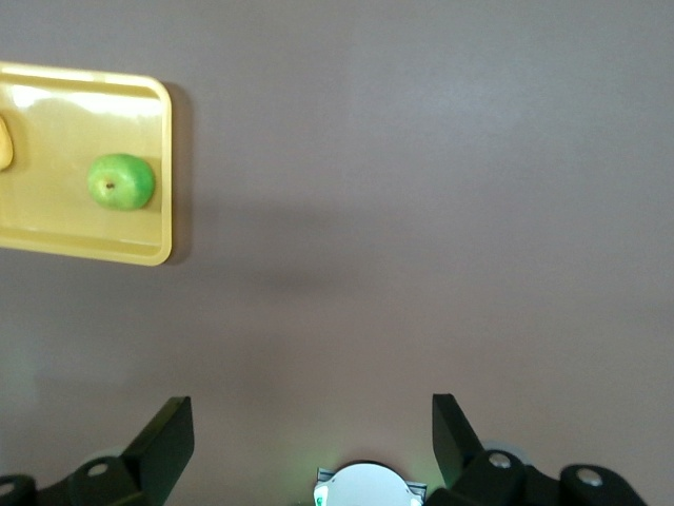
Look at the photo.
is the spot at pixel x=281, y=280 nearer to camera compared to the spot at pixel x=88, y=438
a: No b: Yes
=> b: Yes
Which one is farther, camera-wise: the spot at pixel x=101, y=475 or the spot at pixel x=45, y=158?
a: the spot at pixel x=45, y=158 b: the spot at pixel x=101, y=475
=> a: the spot at pixel x=45, y=158
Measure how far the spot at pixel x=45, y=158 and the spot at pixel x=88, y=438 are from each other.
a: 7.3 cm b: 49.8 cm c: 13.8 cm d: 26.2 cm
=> b: 49.8 cm
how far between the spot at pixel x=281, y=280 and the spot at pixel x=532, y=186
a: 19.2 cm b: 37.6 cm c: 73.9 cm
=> b: 37.6 cm
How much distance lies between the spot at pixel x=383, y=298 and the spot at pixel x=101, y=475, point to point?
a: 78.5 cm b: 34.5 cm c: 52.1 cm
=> c: 52.1 cm
